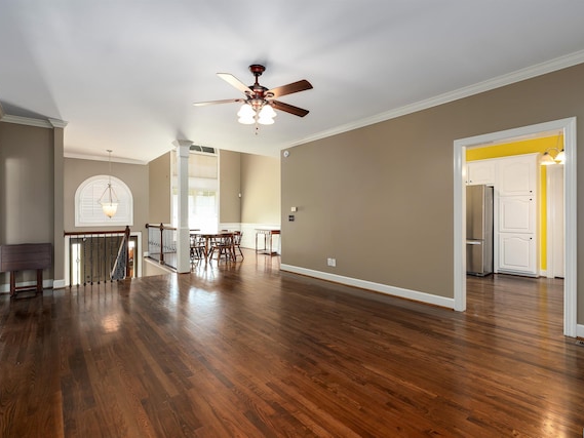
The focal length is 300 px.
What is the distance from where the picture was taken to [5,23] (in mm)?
2347

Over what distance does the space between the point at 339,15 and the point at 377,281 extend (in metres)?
3.69

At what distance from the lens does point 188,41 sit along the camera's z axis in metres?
2.63

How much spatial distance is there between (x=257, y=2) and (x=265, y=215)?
28.8 ft

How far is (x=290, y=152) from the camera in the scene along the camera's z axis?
6.43m

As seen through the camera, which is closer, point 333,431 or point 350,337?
point 333,431

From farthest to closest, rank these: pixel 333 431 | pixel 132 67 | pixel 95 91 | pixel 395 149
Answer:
pixel 395 149, pixel 95 91, pixel 132 67, pixel 333 431

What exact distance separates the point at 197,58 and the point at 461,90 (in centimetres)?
311

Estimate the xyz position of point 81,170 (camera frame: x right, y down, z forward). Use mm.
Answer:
(-5612, -1281, 7892)

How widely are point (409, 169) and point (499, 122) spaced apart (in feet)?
3.83

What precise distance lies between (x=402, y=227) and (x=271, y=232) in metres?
4.81

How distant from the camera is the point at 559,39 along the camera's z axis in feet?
9.07

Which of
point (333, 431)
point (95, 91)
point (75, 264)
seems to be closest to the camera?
point (333, 431)

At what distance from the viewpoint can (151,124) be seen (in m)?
5.10

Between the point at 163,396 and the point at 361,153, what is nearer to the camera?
the point at 163,396

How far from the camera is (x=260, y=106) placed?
3051 mm

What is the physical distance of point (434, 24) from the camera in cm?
248

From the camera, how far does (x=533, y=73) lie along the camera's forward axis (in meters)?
3.30

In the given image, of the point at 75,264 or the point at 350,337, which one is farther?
the point at 75,264

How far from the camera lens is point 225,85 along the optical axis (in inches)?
140

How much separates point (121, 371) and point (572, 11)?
4431 millimetres

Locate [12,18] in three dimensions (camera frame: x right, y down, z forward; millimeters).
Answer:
(-2184, -1563, 2296)

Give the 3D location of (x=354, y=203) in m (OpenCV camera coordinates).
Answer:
(1.04, -0.26, 5.15)
